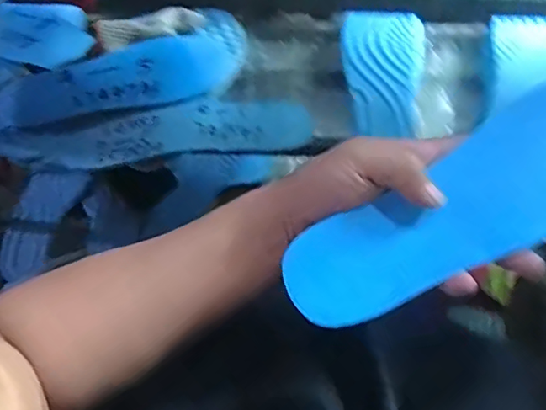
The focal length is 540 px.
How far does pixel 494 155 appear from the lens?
0.321 meters

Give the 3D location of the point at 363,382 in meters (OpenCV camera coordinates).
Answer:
(0.076, 0.149, 0.448)

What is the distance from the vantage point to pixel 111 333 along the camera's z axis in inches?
13.88

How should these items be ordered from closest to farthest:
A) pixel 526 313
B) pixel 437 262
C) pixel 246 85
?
pixel 437 262 → pixel 246 85 → pixel 526 313

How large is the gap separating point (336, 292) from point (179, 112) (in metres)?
0.327

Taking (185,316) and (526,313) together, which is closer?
(185,316)

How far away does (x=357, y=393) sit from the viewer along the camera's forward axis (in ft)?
1.459

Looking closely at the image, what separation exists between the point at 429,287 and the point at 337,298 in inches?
2.17

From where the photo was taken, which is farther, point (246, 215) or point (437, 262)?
point (246, 215)

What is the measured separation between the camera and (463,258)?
313 millimetres

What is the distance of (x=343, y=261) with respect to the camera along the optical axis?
32.5 cm

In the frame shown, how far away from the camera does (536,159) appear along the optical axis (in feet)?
1.044

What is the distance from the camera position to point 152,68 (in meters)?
0.630

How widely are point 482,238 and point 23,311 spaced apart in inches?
11.63

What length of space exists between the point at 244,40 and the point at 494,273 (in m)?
0.394

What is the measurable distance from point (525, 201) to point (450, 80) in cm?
33.9

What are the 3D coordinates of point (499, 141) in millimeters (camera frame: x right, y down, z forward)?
(140, -39, 323)

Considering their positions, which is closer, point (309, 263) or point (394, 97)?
point (309, 263)

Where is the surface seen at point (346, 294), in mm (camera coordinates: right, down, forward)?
(44, 54, 323)

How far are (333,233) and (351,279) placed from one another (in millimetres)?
29

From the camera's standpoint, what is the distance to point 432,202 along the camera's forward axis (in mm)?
313

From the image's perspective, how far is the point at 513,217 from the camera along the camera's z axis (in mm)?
312

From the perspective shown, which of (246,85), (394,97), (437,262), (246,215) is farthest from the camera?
(246,85)
